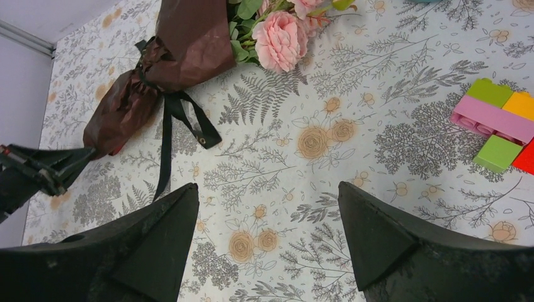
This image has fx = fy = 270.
Should the camera swing left or right to carry the big pink block at (477, 116) away from the centre of the view?

Left.

Suppose the big pink block at (477, 116) gets nudged to the right in the picture; would it end up more centred?

No.

